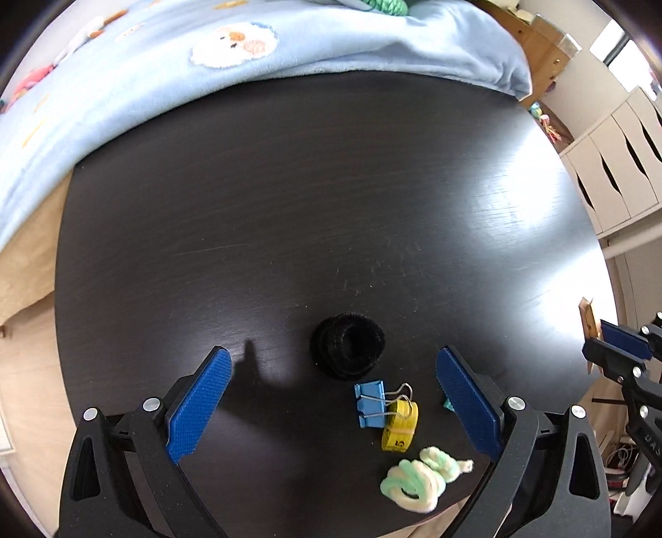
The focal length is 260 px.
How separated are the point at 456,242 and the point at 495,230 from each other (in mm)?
43

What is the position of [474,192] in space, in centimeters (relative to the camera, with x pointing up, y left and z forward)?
(6.9, -11.2, 17.2)

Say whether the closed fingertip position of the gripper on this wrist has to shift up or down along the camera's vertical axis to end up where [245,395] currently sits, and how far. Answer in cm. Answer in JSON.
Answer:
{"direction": "down", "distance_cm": 2.8}

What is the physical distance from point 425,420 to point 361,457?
0.044 m

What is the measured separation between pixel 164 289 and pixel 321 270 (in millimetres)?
98

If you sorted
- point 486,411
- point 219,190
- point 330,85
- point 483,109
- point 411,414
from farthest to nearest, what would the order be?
point 483,109, point 330,85, point 219,190, point 411,414, point 486,411

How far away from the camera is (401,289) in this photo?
0.146 metres

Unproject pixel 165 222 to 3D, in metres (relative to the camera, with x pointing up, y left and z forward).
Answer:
(0.039, 0.112, 0.140)

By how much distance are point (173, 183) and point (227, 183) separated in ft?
0.145

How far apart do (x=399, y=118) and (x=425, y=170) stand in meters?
0.058

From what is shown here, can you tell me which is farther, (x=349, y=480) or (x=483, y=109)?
(x=483, y=109)

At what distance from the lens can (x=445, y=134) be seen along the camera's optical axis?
7.22 inches

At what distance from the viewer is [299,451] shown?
4.68 inches

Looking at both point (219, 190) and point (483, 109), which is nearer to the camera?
point (219, 190)

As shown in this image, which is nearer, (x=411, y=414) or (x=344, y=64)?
(x=411, y=414)

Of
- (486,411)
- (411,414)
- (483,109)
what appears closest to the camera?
(486,411)

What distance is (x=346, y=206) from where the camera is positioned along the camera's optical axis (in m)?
0.155

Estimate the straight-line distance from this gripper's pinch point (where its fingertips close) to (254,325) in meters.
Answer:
0.044

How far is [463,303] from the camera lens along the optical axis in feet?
0.486

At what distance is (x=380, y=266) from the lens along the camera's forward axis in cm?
14.8

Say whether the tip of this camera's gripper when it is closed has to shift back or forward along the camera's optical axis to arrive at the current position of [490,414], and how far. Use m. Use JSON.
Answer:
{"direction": "back", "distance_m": 0.069}

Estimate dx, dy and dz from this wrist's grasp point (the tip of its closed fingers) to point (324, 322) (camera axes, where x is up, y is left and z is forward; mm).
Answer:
(12, 5, 7)

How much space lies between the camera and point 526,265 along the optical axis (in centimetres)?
16.2

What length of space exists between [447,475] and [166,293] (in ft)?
0.641

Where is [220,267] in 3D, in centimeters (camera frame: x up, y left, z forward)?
(0.8, 6.6, 13.8)

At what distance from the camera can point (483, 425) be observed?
0.063 meters

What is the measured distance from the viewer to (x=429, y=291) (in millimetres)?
147
